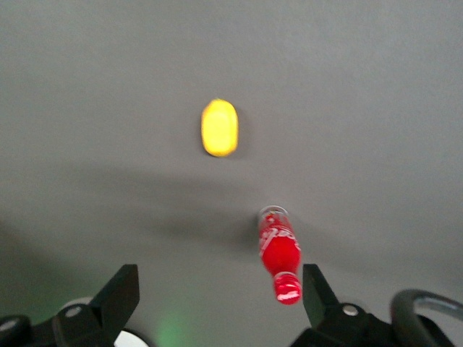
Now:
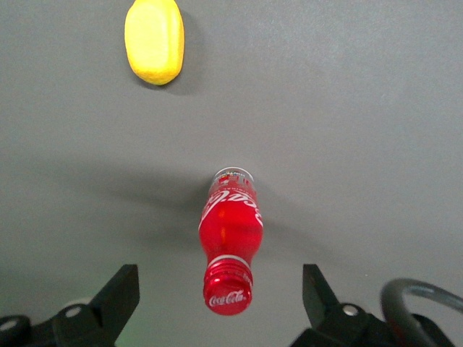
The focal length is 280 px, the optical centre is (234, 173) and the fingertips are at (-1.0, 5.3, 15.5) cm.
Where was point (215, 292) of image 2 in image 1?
[281, 292]
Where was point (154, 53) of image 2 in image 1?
[221, 141]
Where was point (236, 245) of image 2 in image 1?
[287, 264]
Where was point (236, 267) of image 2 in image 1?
[291, 278]
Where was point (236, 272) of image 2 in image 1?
[291, 281]
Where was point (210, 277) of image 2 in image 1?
[277, 284]
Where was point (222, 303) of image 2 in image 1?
[285, 297]
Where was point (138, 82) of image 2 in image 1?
[206, 153]
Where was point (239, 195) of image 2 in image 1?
[284, 231]
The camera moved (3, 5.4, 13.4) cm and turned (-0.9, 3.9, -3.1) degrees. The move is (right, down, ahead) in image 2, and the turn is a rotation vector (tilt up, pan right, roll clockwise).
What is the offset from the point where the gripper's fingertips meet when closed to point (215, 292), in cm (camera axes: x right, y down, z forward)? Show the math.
In image 1: (281, 292)
Lens distortion: small
With the camera's turn undone = (281, 292) rotated by (0.9, -3.9, 3.1) degrees = (255, 288)
Shift in x = 255 - 215 = 40 px
Pixels from centre = 255 - 234 = 21 px
Depth = (focal length × move right - pixels from centre × move ahead) / shift = (280 × 3 - 21 × 13.4) / 40 = (840 - 281.4) / 40 = 558.6 / 40 = 14.0 cm
Right of the camera = (x - centre x) × depth / focal length = (215 - 234) × 14.0 / 280 = -0.9 cm
Down from the camera = (y - centre y) × depth / focal length = (292 - 173) × 14.0 / 280 = 6.0 cm
From the fingertips = (right, down, depth) - fingertips = (-0.9, 6.0, 14.0) - (-1.0, 5.3, 15.5) = (0.1, 0.7, -1.5) cm
Is that point where the fingertips would close? yes
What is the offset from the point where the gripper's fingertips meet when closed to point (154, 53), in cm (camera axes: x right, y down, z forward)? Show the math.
In image 1: (221, 141)
Lens distortion: small
With the camera's turn undone = (221, 141) rotated by (0.9, -3.9, 3.1) degrees = (204, 135)
Shift in y = 135 - 53 = 82 px
Pixels from centre = 135 - 173 = -38 px
Depth = (focal length × move down - pixels from centre × move ahead) / shift = (280 × 5.4 - (-38) × 13.4) / 82 = (1512 - (-509.2)) / 82 = 2021.2 / 82 = 24.6 cm
Right of the camera ≈ -7.1 cm
Down from the camera ≈ -10.7 cm
From the fingertips = (right, down, depth) - fingertips = (-7.1, -10.7, 24.6) - (-1.0, 5.3, 15.5) = (-6.1, -16.0, 9.1) cm
Is that point where the fingertips would close? no
